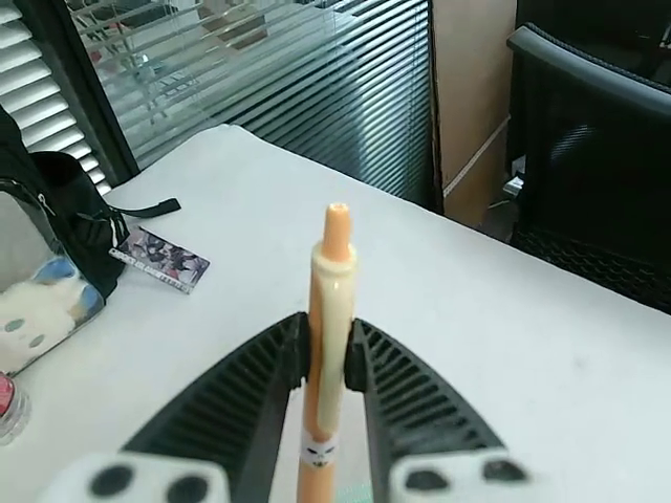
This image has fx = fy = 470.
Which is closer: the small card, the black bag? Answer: black bag
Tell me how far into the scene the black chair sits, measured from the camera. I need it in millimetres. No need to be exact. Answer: 561
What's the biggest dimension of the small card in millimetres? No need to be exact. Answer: 91
